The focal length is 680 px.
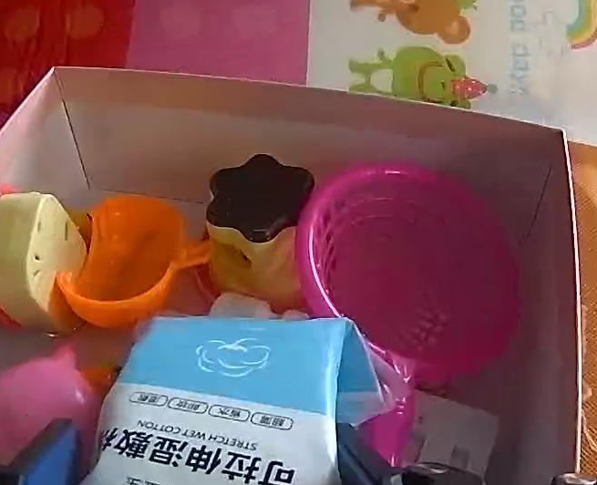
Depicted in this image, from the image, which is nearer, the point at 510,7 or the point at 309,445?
the point at 309,445

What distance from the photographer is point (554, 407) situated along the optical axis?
174mm

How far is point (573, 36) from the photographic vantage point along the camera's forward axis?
1.173ft

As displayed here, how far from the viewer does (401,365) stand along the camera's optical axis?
0.205 meters

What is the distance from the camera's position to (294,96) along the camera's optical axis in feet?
0.790

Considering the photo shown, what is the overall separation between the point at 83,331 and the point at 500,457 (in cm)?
14.6

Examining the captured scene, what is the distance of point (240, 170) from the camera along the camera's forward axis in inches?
9.59

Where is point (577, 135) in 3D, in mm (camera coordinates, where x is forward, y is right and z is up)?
(341, 151, 58)

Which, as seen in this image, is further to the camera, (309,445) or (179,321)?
(179,321)

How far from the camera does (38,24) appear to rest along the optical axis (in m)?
0.369

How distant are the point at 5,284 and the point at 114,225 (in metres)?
0.049

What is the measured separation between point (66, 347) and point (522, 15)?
0.300 metres

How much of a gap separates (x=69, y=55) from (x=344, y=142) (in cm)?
20.1

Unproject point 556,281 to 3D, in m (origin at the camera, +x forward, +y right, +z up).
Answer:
(0.200, 0.080, -0.011)

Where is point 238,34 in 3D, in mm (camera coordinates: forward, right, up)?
(365, -31, 116)

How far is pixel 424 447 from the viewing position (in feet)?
0.648

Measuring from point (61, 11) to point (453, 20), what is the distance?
0.227 m

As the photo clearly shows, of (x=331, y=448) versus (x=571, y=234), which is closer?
(x=331, y=448)

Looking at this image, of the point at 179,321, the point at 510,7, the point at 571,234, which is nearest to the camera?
the point at 179,321

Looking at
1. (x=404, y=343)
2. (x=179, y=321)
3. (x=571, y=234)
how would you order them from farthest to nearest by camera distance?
(x=404, y=343) > (x=571, y=234) > (x=179, y=321)

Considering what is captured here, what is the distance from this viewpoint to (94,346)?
0.728ft

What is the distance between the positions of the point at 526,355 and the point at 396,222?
0.065 meters

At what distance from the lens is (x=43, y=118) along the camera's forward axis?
0.248m
